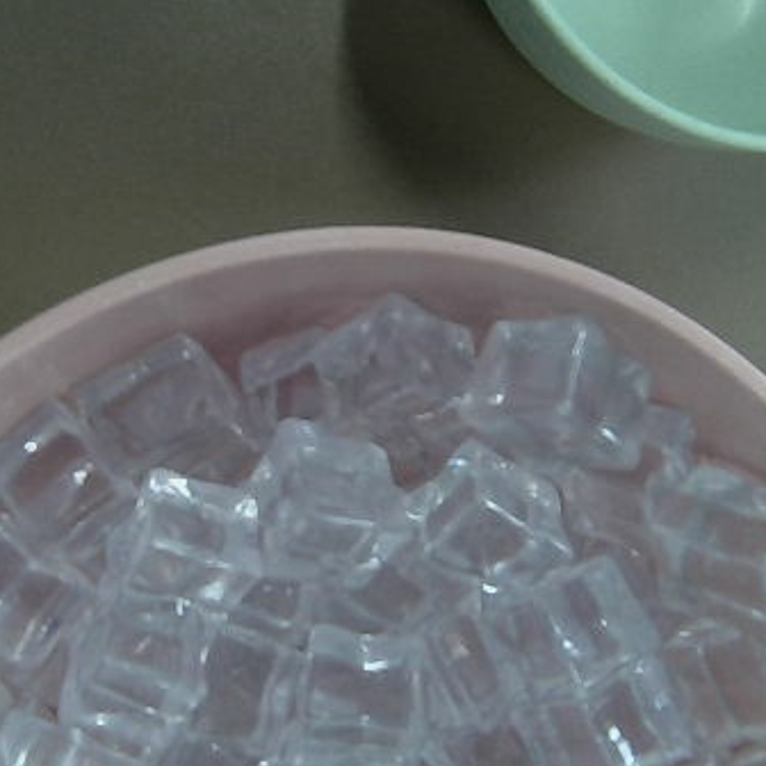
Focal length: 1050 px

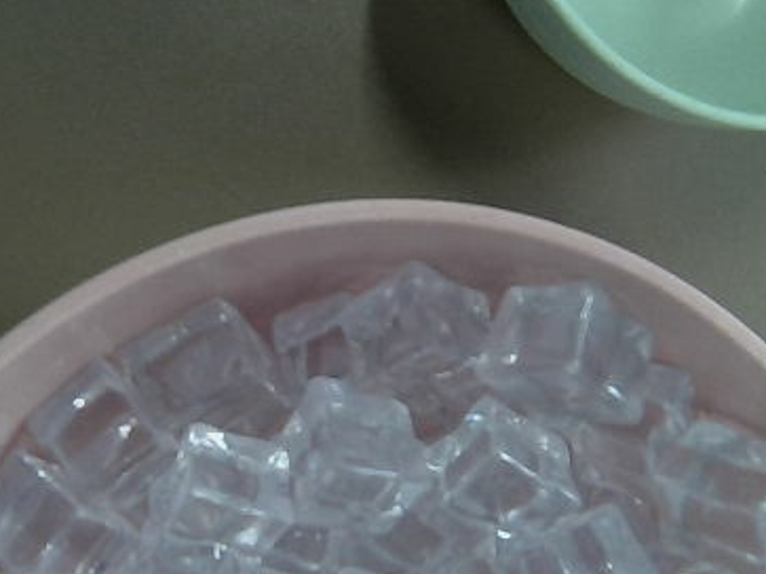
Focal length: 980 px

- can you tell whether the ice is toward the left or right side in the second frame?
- right
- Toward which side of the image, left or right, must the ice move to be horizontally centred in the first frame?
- left
